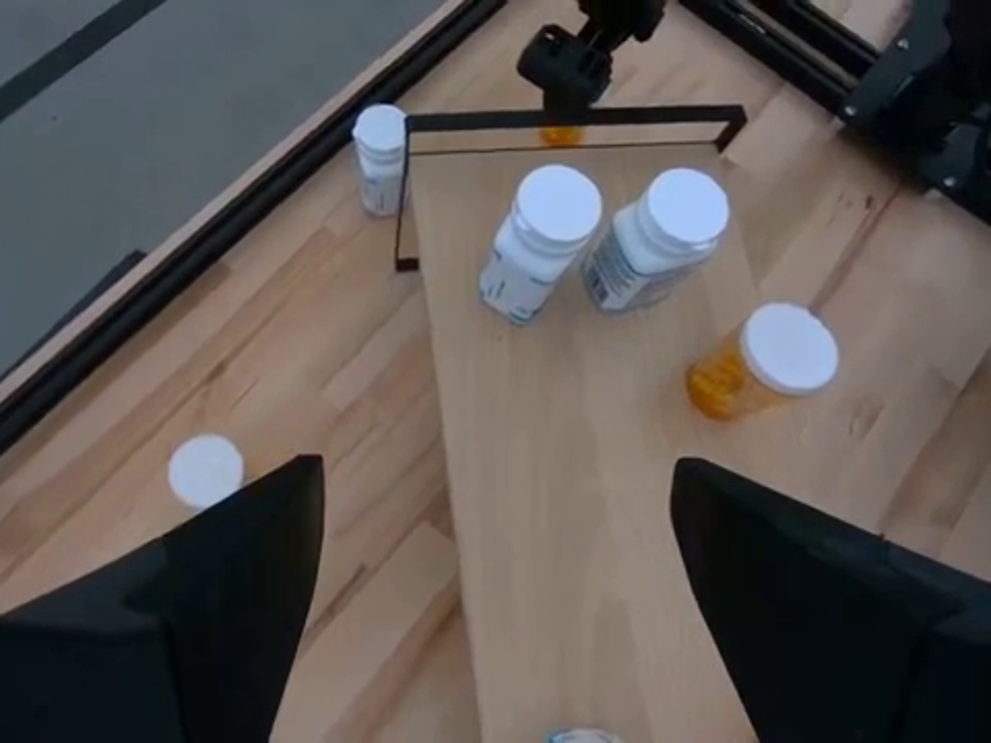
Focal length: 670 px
The separation between the fingertips and the white bottle at (550, 228) measures 0.209 m.
To center on the white cap at (787, 343), the arm must translate right.
Moving straight along its axis, the tool tip reaches the level of the white cap at (787, 343) after 0.198 m.
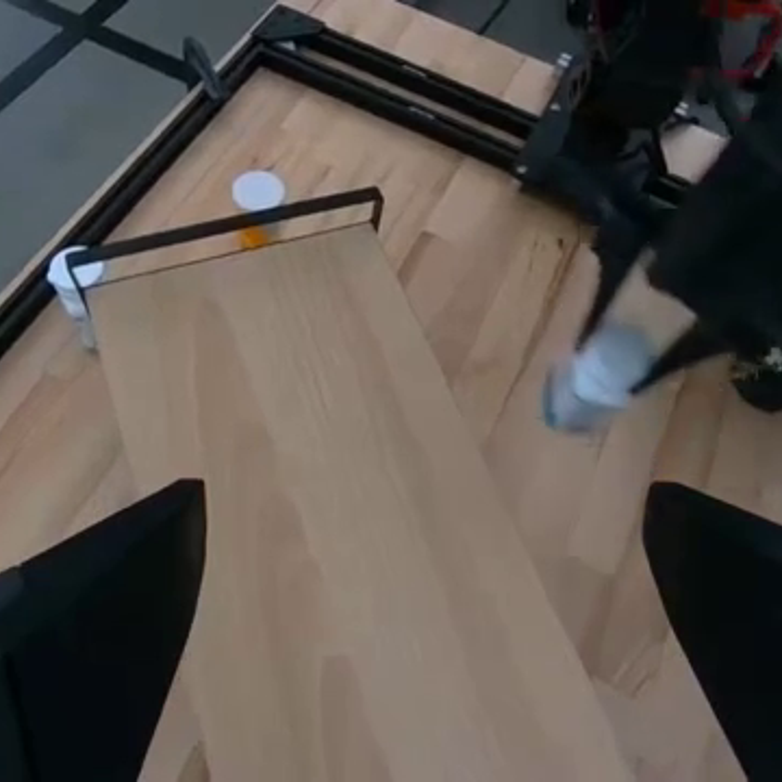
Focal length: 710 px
The separation between the fingertips and the smaller white bottle at (596, 376) measures 0.303 m.
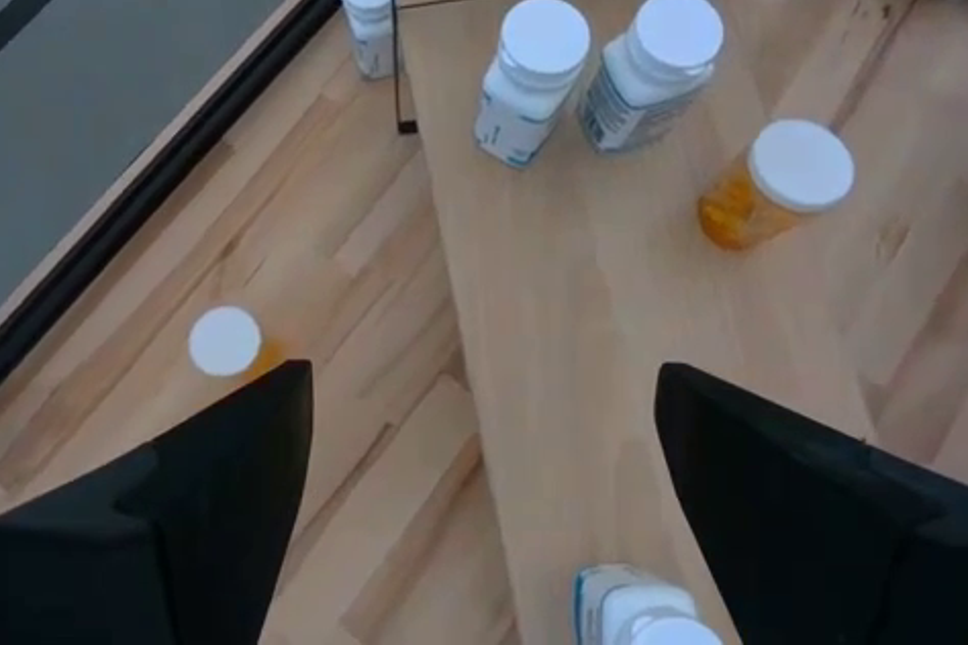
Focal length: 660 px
The separation between the fingertips and the white bottle at (536, 70) measures 0.209 m.
